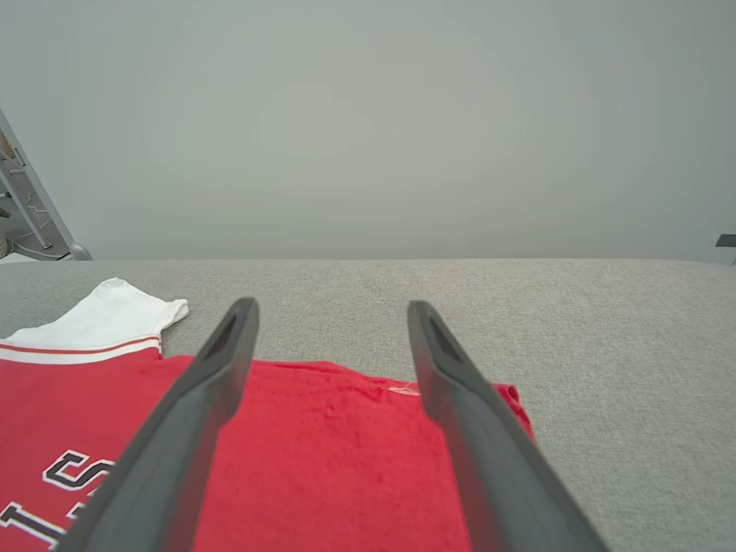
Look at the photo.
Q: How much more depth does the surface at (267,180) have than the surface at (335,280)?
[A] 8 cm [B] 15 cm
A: [B]
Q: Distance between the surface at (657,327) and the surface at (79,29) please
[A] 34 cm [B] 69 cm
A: [B]
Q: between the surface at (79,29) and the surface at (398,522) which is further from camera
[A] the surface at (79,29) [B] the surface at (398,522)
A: [A]
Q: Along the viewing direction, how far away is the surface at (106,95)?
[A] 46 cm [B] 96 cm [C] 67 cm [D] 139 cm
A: [A]
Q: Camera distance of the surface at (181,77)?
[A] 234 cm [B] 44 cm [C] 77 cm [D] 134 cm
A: [B]
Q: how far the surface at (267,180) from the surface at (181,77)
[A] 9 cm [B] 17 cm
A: [B]
